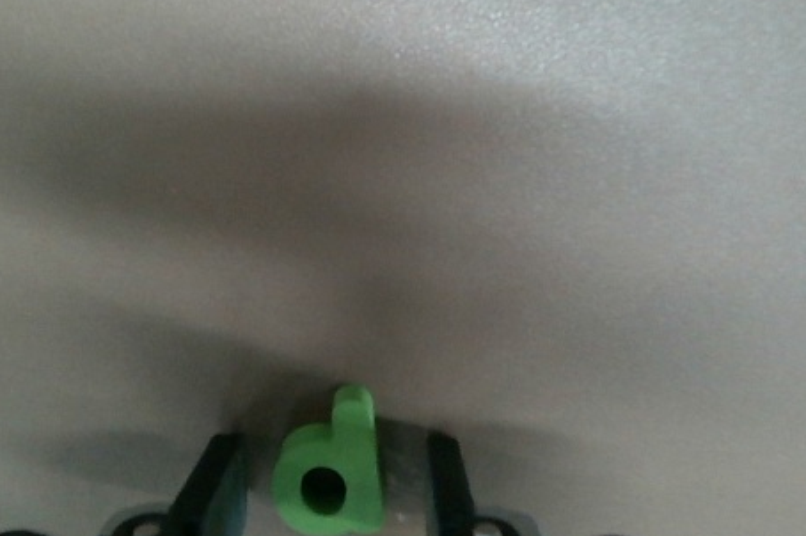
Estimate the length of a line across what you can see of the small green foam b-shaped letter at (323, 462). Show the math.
Real size ≈ 2.2 cm
Endpoints: (275, 468), (377, 457)
Size in the image = √((377 - 275)² + (468 - 457)²) = 103 px
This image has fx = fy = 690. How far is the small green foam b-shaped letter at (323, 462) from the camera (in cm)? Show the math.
Depth = focal length · real size / size in the image = 690 · 2.2 / 103 = 14.7 cm
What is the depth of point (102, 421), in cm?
15.6
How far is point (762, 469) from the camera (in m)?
0.153
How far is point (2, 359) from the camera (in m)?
0.153
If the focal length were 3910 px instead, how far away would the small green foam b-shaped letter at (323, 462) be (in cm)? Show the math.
Depth = focal length · real size / size in the image = 3910 · 2.2 / 103 = 83.5 cm
